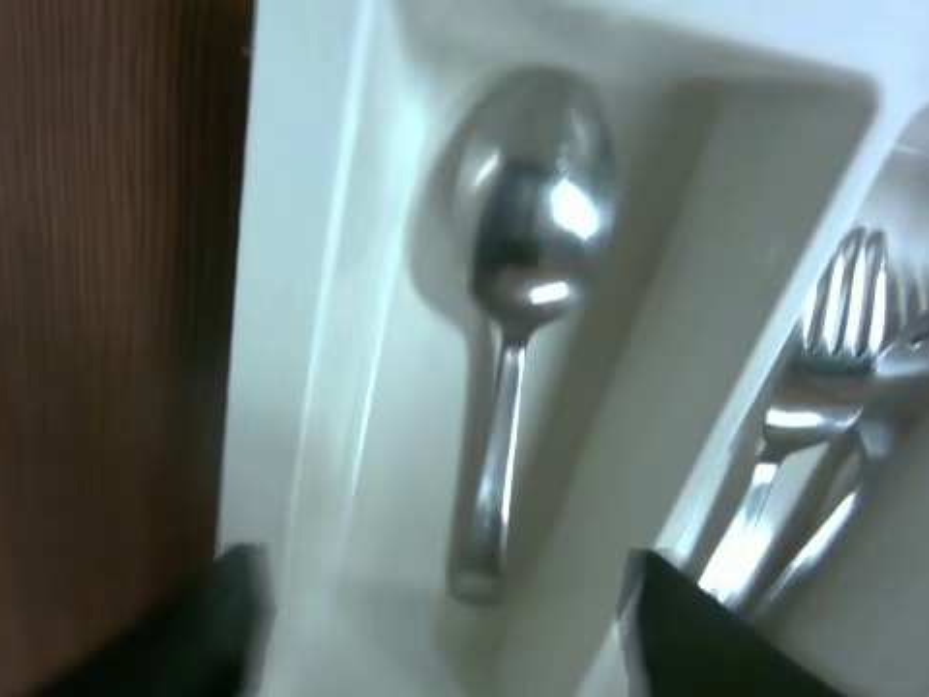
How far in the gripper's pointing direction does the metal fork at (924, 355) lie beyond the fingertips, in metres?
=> Approximately 0.097 metres.
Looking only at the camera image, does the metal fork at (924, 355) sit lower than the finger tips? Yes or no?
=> No.
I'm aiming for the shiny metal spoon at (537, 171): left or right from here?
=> Right.
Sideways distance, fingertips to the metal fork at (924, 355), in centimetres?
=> Right: 14.4 centimetres.
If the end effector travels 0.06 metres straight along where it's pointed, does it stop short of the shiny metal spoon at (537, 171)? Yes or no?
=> Yes.
